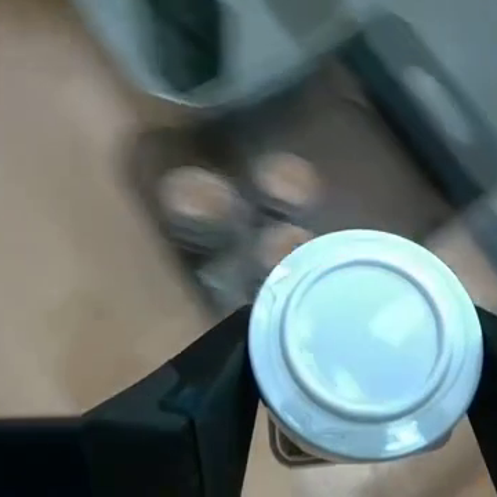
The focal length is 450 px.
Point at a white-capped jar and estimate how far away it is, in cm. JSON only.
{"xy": [366, 332], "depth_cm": 8.5}
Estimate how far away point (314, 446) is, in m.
0.08
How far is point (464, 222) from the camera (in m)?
0.33
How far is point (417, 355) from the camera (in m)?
0.08
